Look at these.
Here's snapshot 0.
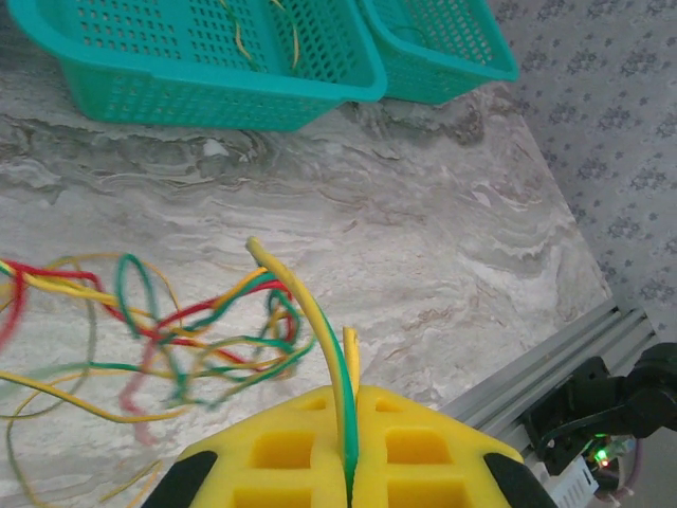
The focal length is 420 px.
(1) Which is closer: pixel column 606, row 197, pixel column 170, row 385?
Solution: That would be pixel column 170, row 385.
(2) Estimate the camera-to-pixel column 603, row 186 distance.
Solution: Depth: 71.9cm.
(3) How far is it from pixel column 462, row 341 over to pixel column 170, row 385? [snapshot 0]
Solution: About 29.7cm apart.
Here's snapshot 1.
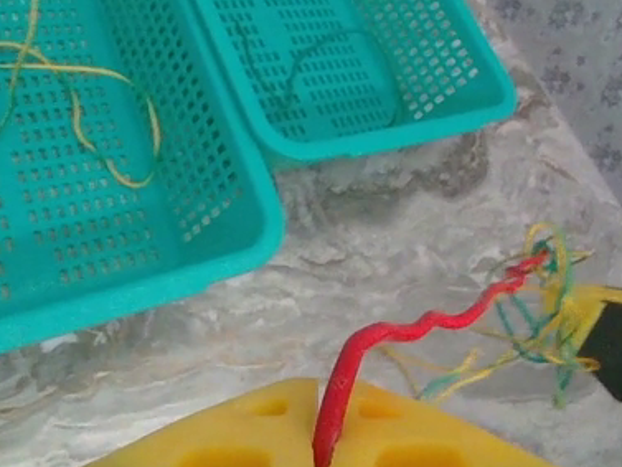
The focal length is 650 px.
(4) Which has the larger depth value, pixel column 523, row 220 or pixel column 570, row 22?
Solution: Pixel column 570, row 22.
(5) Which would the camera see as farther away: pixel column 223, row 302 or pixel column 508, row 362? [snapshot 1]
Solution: Pixel column 508, row 362 is more distant.
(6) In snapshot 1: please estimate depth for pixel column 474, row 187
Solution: Roughly 62.5cm from the viewpoint.
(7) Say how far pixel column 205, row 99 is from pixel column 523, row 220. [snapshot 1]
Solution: Close to 36.0cm.
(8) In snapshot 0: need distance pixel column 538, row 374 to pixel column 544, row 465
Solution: Somewhere around 10.1cm.
